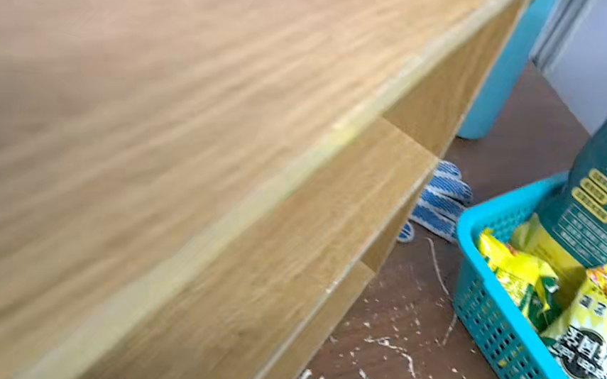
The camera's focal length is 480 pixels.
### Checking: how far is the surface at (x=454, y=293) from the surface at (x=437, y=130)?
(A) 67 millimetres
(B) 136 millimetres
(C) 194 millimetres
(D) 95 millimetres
C

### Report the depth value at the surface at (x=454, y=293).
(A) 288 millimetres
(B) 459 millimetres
B

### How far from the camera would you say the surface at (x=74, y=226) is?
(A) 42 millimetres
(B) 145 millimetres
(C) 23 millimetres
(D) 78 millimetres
D

